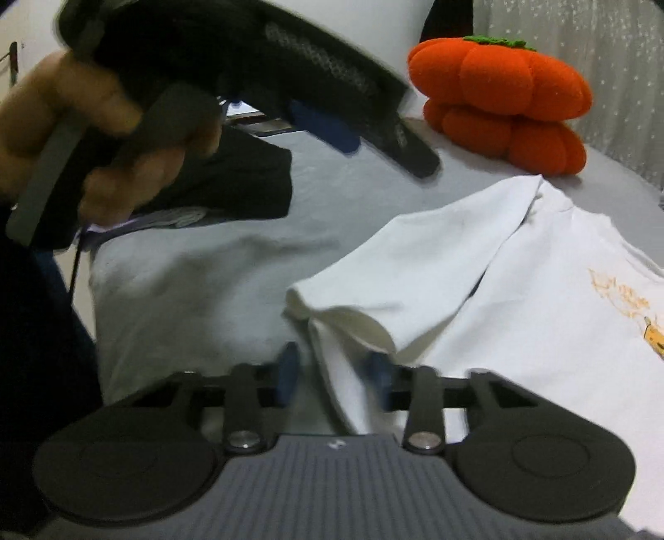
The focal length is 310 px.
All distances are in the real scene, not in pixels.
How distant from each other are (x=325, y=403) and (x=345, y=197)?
0.692 ft

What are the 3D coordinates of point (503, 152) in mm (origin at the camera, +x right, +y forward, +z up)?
(251, 387, 192)

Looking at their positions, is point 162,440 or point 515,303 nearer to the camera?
point 162,440

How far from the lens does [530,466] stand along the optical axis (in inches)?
1.72

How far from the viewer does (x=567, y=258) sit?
212 millimetres

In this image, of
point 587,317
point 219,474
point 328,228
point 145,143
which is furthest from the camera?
point 328,228

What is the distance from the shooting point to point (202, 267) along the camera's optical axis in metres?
0.205

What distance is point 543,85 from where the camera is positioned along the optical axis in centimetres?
24.6

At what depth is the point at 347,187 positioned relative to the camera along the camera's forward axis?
306mm

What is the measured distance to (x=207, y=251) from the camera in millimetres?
217

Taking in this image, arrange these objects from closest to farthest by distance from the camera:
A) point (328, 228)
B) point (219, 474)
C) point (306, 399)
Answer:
point (219, 474), point (306, 399), point (328, 228)

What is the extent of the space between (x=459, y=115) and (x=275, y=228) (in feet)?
1.069

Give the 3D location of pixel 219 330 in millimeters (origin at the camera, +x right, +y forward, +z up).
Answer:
(-67, 168, -28)

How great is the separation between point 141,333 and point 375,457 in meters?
0.165

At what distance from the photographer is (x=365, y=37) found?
1602 mm

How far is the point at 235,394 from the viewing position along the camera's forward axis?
0.245 ft

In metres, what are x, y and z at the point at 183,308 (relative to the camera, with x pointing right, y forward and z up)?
(-0.095, 0.177, -0.017)

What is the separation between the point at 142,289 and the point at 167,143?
0.390 feet

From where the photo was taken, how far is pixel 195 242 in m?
0.223

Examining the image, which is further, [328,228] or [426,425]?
[328,228]

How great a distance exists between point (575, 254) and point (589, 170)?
0.484 meters

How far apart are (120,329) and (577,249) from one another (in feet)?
1.247
